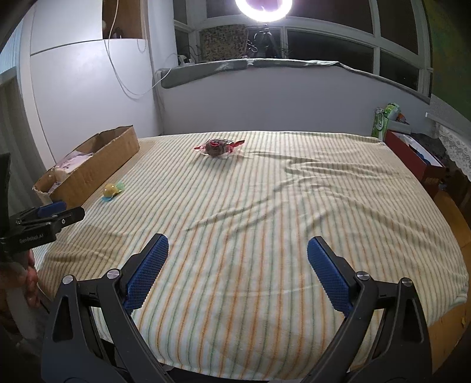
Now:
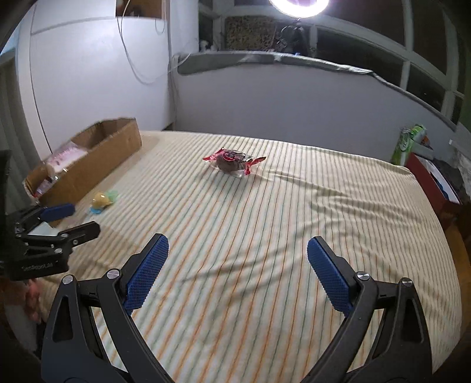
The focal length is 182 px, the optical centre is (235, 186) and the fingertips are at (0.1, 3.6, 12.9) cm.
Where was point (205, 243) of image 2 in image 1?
[202, 203]
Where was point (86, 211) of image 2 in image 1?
[99, 200]
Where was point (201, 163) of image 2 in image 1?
[193, 153]
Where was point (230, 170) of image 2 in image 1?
[217, 155]
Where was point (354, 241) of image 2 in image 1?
[326, 190]
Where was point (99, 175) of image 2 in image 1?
[106, 173]
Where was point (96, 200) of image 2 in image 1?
[108, 190]
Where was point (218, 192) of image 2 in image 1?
[209, 170]
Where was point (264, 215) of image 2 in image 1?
[247, 180]
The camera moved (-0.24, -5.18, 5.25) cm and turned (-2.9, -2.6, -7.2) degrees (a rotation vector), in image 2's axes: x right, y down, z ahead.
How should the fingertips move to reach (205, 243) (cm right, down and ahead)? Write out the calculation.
Same point in image 1: (202, 203)
Lens distortion: small
Corrected for the turn = (202, 203) rotated by (2.9, 2.6, 7.2) degrees = (209, 190)
Disparity in y = 190 - 243 = -53 px
Pixels from centre = 190 - 186 = 4 px
Depth = (focal length × move down - pixels from centre × move ahead) / disparity = (182 × (-5.18) - 4 × 5.25) / (-53) = (-942.76 - 21) / (-53) = -963.76 / (-53) = 18.2 cm
Right of the camera ≈ -3.2 cm
Down from the camera ≈ 5.9 cm
Offset = (right, down, depth) - fingertips = (-3.2, 5.9, 18.2) - (0.1, 3.6, 12.9) = (-3.3, 2.3, 5.3) cm
Between the fingers? no
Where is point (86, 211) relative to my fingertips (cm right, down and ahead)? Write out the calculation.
Same point in image 1: (99, 200)
Lens distortion: too large to triangulate
Depth ≈ 19.6 cm
Right of the camera ≈ -21.7 cm
Down from the camera ≈ 3.7 cm
Offset = (right, down, depth) - fingertips = (-21.7, 3.7, 19.6) - (0.1, 3.6, 12.9) = (-21.8, 0.1, 6.7) cm
Between the fingers? no
